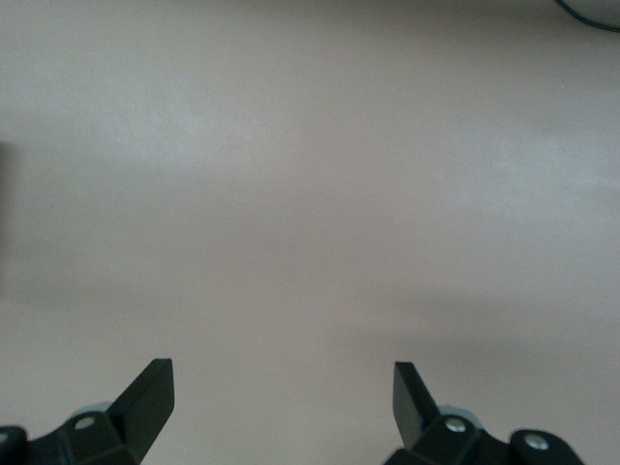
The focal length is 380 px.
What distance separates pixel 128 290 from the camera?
0.58 metres

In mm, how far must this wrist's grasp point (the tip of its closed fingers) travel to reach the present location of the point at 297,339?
440

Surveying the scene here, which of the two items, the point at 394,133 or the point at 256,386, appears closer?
the point at 394,133

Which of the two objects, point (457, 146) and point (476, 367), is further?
point (476, 367)

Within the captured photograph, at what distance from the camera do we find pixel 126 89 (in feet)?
1.81

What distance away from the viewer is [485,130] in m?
0.55

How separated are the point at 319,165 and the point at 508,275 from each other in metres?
0.34

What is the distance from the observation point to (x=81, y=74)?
0.55 meters

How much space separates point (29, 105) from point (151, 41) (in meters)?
0.21

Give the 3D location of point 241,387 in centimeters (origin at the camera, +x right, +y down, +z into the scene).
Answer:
(-11.4, 24.6, 60.0)

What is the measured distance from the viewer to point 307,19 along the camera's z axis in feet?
1.77

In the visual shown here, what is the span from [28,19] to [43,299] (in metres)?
0.42

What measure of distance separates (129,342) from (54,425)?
0.632 ft

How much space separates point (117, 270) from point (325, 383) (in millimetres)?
371

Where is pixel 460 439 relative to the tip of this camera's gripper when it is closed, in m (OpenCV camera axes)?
(0.050, -0.005, -0.065)

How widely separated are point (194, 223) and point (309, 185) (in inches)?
7.29

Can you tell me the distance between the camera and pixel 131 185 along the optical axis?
0.57m

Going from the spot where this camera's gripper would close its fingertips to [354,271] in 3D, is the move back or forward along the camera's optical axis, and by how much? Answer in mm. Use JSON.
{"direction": "forward", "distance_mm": 414}

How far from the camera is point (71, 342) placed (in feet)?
1.95

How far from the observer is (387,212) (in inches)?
22.32

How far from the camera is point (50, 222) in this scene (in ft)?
1.89

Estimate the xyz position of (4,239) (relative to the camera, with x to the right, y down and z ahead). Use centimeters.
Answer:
(-48.1, 0.9, 57.9)

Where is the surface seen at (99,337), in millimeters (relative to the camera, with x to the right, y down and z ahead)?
(-341, 166, 594)

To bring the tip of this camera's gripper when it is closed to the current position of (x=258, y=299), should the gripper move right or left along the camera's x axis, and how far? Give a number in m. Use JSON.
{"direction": "left", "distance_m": 0.074}

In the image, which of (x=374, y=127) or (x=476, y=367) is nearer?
(x=374, y=127)
